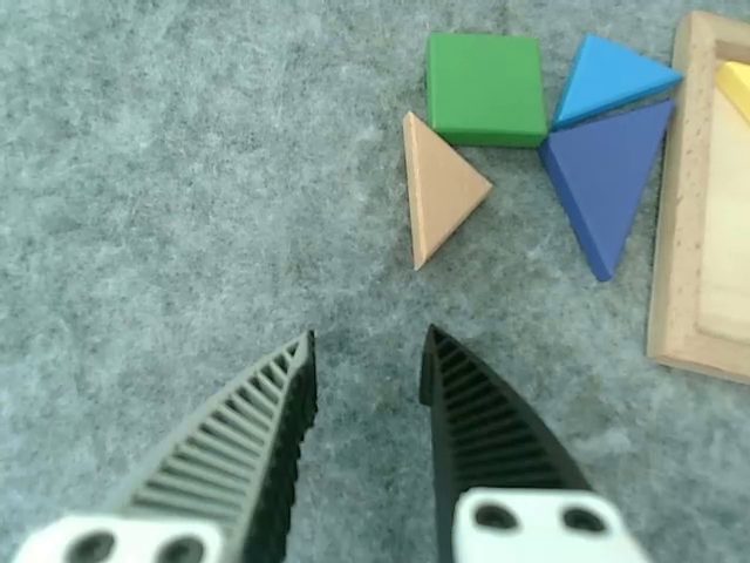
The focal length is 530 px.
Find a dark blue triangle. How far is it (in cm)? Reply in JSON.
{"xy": [598, 163], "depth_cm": 16.2}
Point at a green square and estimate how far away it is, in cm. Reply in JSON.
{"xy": [485, 96], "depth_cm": 16.1}
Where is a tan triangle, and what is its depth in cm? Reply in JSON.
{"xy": [447, 188], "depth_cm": 15.3}
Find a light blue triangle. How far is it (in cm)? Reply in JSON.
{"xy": [611, 76], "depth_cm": 16.8}
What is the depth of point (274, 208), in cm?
15.7
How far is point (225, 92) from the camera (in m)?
0.163
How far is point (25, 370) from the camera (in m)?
0.139
